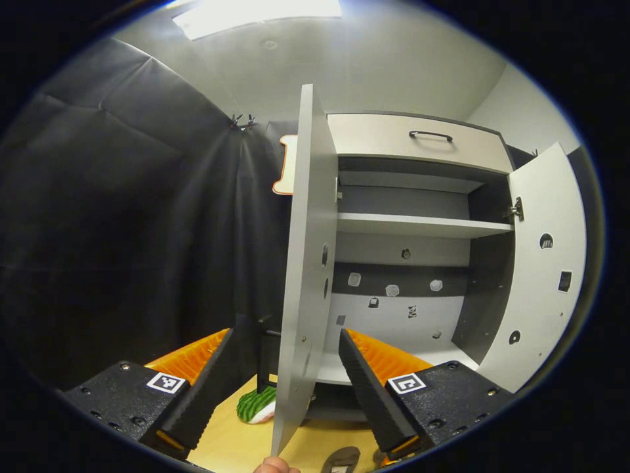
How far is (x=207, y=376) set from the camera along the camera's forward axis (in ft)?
0.240

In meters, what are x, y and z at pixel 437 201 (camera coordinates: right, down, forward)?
(0.417, -0.133, 0.616)

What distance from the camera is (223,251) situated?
773mm

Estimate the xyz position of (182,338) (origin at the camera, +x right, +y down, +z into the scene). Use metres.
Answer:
(-0.395, 0.360, 0.479)

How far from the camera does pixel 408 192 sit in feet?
2.064

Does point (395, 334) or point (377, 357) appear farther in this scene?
point (395, 334)

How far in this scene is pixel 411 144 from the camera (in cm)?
39.9

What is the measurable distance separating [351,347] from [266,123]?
1.115 metres

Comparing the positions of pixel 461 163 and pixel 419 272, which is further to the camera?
pixel 419 272

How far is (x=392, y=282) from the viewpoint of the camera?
618 mm

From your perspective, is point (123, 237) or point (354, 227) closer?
point (123, 237)

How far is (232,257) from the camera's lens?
829 millimetres

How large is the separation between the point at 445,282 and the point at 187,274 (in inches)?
32.89

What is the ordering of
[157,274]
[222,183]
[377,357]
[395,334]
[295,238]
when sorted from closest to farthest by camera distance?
[377,357] → [295,238] → [157,274] → [395,334] → [222,183]

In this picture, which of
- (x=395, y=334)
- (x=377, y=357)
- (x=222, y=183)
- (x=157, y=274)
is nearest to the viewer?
(x=377, y=357)

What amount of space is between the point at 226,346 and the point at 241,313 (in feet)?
2.592

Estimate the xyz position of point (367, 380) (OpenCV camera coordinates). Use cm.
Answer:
(2.9, 7.9, 7.9)

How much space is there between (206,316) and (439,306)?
81.0 cm

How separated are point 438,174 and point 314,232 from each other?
440 mm

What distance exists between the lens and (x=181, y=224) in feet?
1.718

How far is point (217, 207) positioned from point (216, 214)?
0.109 feet

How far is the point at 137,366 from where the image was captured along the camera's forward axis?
53 millimetres

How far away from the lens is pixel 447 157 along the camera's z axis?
1.251 feet
